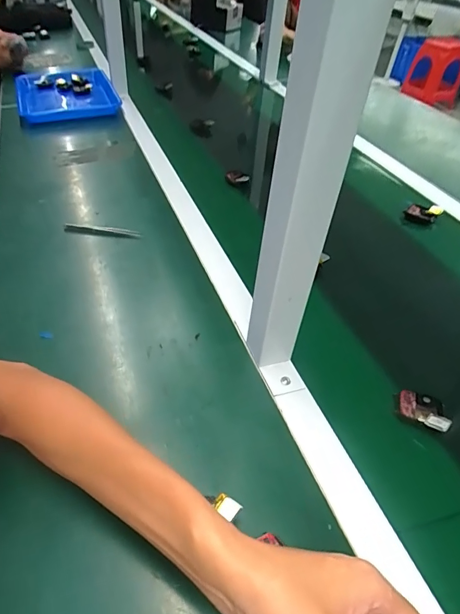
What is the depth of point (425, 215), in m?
0.667
